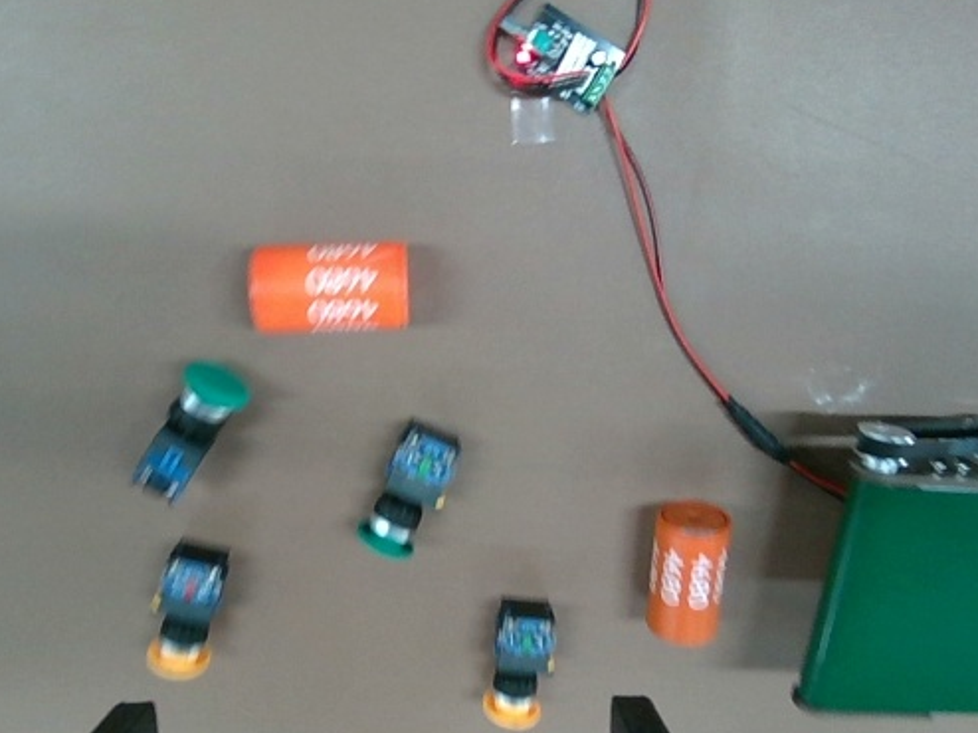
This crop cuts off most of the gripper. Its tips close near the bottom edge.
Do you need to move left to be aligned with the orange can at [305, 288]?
Yes.
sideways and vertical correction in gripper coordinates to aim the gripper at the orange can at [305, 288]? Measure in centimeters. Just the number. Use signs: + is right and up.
(-5.8, 11.3)
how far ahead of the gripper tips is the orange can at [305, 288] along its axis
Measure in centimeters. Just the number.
24.4
